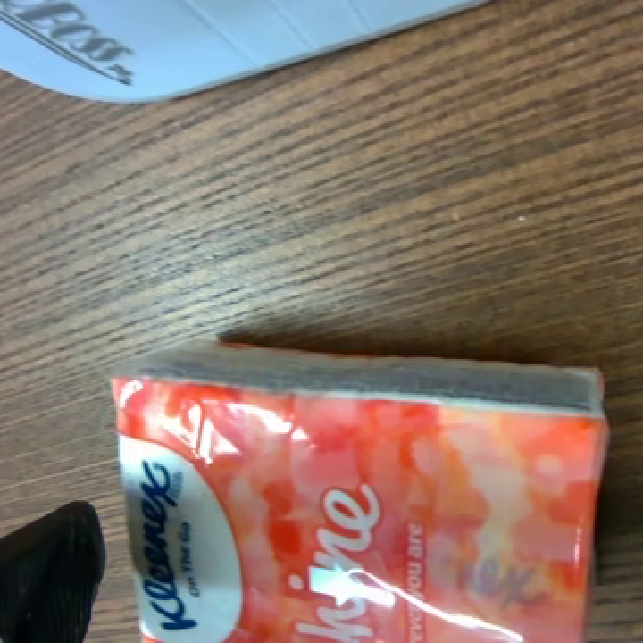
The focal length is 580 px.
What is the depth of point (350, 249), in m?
0.107
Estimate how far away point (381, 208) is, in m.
0.104
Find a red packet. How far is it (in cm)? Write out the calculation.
Location: (359, 490)
Edge pixels: (125, 493), (595, 493)
Span in pixels = 595 - 125 = 470 px
Physical span ≈ 7.1 cm
Distance from the camera = focal length × physical span / span in pixels = 580 × 7.1 / 470 = 8.8 cm
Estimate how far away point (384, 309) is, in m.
0.107
